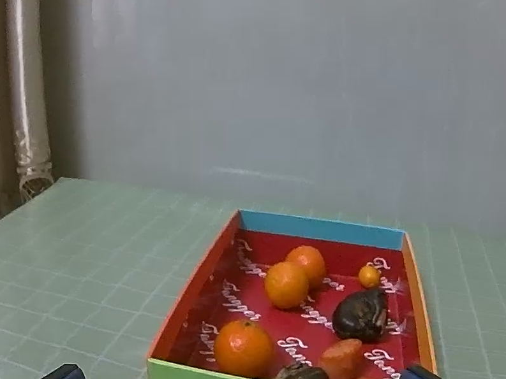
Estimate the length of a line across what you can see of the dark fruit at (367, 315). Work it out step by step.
True size ≈ 4.4 cm
Opposite edges: (332, 315), (388, 315)
Size in pixels = 388 - 332 = 56 px
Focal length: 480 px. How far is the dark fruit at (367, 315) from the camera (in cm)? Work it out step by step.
Distance = focal length * true size / size in pixels = 480 * 4.4 / 56 = 37.7 cm
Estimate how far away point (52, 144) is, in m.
0.75
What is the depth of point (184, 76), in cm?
64.5
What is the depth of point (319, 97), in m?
0.60
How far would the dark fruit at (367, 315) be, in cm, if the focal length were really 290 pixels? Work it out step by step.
Distance = focal length * true size / size in pixels = 290 * 4.4 / 56 = 22.8 cm
